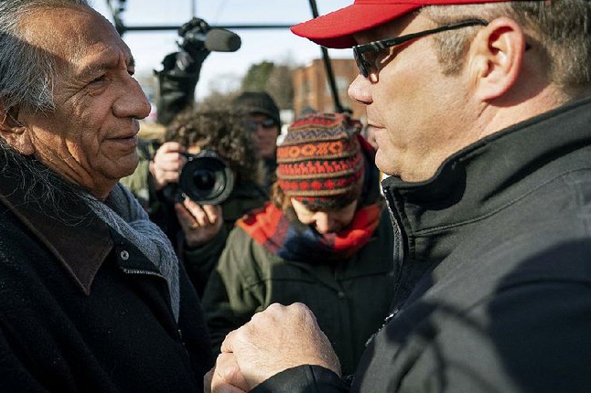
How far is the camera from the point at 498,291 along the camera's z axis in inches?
43.4

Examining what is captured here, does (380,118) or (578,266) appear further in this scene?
(380,118)

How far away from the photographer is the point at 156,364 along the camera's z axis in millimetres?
1796

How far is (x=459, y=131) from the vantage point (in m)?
1.41

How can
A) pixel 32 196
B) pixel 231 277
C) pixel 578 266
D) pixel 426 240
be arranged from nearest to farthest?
pixel 578 266 → pixel 426 240 → pixel 32 196 → pixel 231 277

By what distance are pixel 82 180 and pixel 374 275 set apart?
4.95 feet

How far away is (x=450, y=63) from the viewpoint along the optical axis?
4.57ft

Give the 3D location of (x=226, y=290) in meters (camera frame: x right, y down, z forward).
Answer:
(-0.32, 0.44, 3.02)

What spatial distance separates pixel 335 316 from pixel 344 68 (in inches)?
1268

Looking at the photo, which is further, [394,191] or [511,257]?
[394,191]

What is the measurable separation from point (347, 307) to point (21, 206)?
1.58 meters

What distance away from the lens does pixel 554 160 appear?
1279mm

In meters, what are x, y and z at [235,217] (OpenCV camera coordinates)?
(-0.36, 0.12, 3.89)

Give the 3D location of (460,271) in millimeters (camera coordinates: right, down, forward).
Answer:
(308, 141, 1218)

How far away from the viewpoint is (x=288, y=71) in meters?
45.8

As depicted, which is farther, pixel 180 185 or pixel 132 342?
pixel 180 185

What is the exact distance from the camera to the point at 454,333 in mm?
1097

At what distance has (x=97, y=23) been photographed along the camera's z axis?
6.18 ft

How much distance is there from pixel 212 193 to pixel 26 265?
1.62 meters

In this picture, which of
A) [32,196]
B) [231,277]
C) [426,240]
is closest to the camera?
[426,240]

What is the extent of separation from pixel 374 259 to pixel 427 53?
1.70m

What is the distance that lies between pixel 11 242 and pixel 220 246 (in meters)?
1.86

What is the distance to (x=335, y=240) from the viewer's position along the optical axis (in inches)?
115
